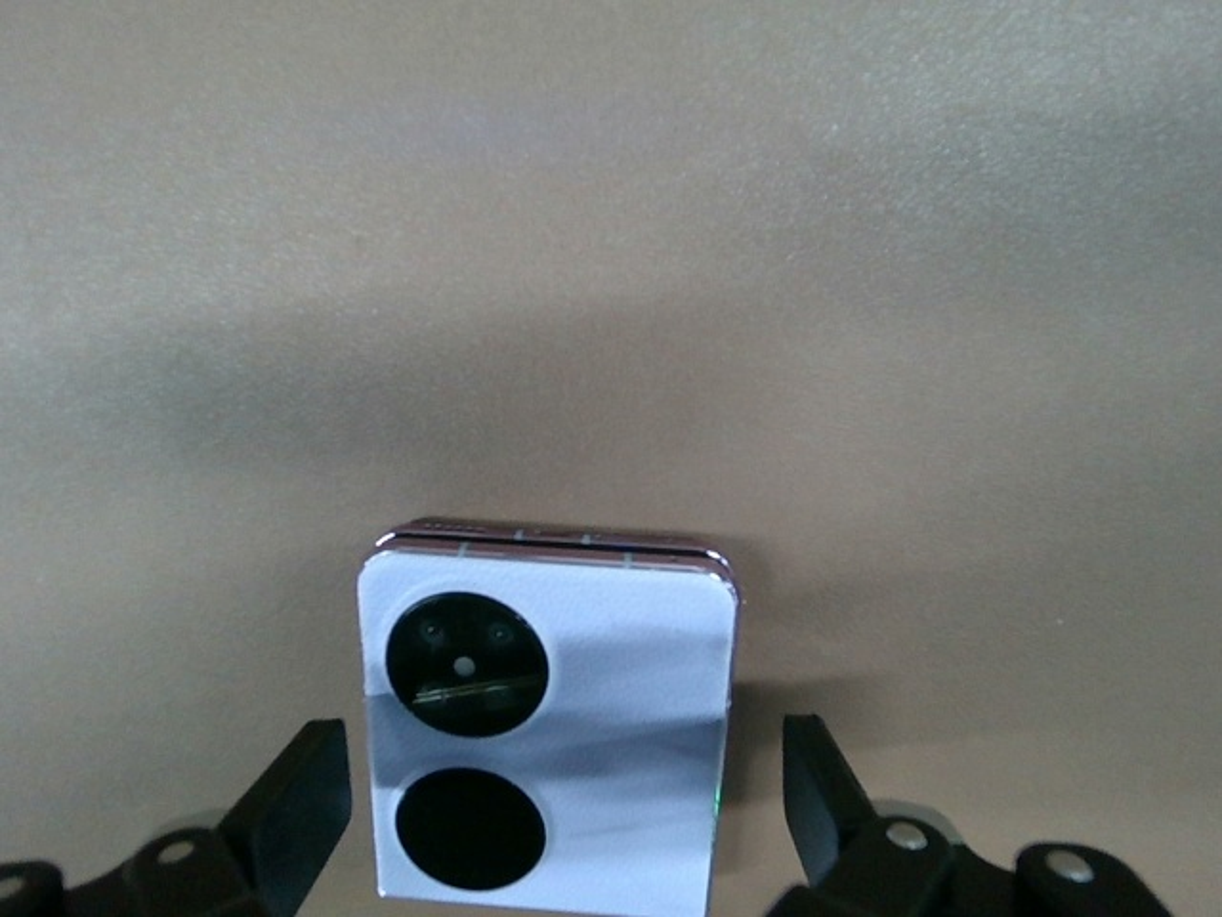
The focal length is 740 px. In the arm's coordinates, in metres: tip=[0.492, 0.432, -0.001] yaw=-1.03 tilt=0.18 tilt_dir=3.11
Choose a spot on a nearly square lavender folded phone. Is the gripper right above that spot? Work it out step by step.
Nearly square lavender folded phone: at (545, 736)
Where the gripper would land: (567, 730)
Gap right in the image ≈ -0.001 m
Gap up in the image ≈ 0.010 m
Image right, in the arm's axes = (cos(yaw), sin(yaw)) = (cos(-1.03), sin(-1.03)) = (0.515, -0.857)
Image up, in the arm's axes = (-sin(yaw), cos(yaw)) = (0.857, 0.515)
Move = gap right · image right + gap up · image up = -0.001 · (0.515, -0.857) + 0.010 · (0.857, 0.515) = (0.008, 0.006) m
New position = tip + move = (0.492, 0.432) + (0.008, 0.006) = (0.500, 0.438) m
Length of the move = √(0.008² + 0.006²) = 0.010 m
Lined up (within 0.02 m)? 0.010 < 0.02, so yes
